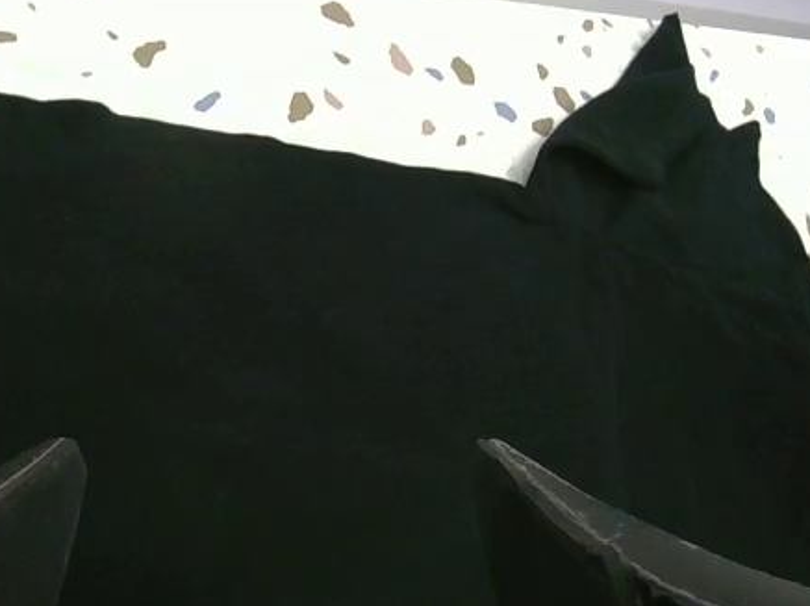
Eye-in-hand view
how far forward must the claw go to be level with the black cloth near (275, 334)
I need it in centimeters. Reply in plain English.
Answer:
Depth-wise, along the approach, the black cloth near (275, 334) lies in front of the fingers by 12.0 centimetres.
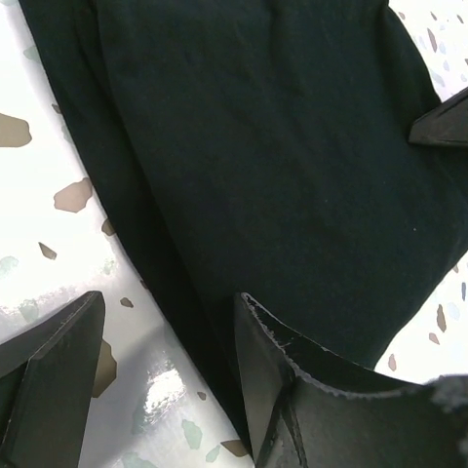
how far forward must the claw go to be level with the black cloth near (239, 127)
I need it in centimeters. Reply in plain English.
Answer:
Depth-wise, along the approach, the black cloth near (239, 127) lies in front of the fingers by 8.7 centimetres.
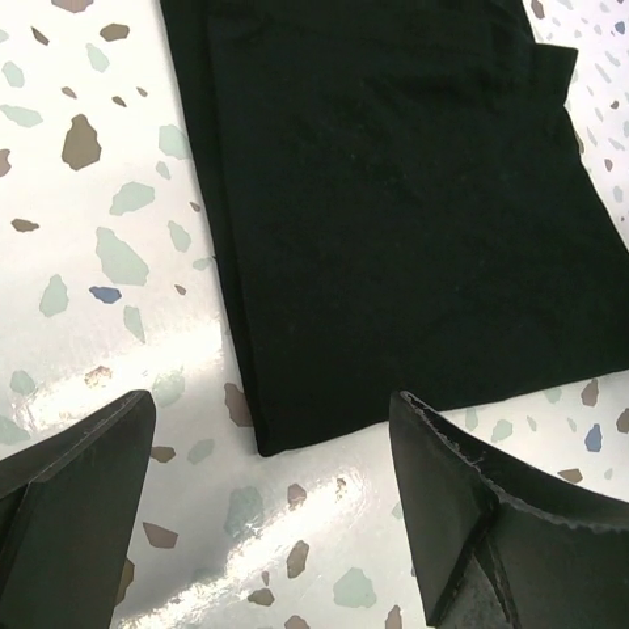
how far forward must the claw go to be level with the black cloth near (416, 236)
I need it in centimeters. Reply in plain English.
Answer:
Depth-wise, along the approach, the black cloth near (416, 236) lies in front of the fingers by 12.3 centimetres.
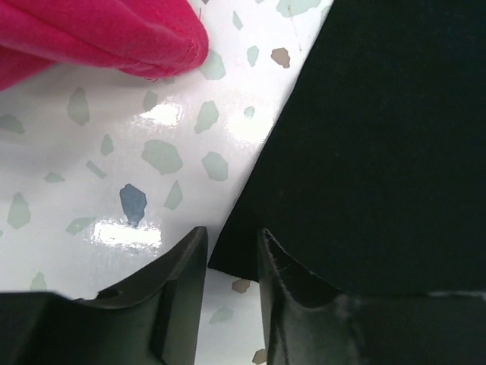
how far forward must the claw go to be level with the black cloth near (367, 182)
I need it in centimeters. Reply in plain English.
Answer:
Depth-wise, along the approach, the black cloth near (367, 182) lies in front of the fingers by 2.6 centimetres.
